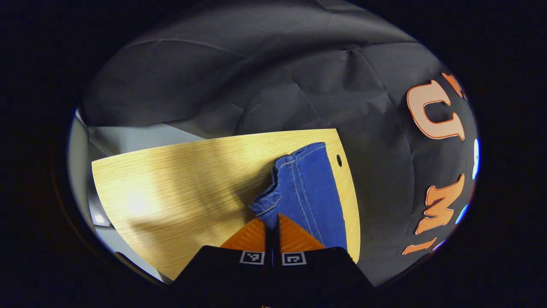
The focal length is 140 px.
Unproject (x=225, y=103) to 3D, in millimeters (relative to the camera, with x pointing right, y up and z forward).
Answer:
(-266, 339, 663)

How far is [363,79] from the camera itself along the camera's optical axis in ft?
1.318

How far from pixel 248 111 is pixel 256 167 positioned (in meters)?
0.582

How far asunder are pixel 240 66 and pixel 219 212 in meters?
0.569

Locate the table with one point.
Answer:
[179,179]

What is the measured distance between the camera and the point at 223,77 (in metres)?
0.465

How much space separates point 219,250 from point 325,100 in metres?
0.681

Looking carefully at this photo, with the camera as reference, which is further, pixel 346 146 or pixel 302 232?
pixel 346 146

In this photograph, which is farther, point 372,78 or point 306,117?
point 306,117

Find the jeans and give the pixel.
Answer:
[305, 192]

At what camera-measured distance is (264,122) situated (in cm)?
72.7

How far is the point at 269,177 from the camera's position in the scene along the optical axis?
0.223 meters

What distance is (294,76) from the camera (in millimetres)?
520

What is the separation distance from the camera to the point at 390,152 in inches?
17.21

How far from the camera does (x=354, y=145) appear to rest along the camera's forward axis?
57.3cm

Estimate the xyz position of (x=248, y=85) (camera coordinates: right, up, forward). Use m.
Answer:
(-0.123, 0.398, 0.571)

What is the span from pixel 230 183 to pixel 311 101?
1.938 feet

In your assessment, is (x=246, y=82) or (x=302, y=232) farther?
(x=246, y=82)

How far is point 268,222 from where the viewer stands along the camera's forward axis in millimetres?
116
